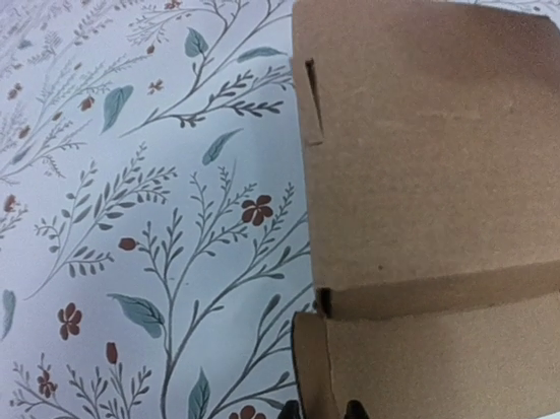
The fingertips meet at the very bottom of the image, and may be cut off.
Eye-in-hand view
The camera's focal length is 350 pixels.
Moving straight along its axis, the tool tip reaches the level of the cardboard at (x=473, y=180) after 14 mm.
Relative to my fingers, the cardboard is on my right.
In the gripper's own frame, the cardboard's up/down displacement from the approach line is 67 mm up.
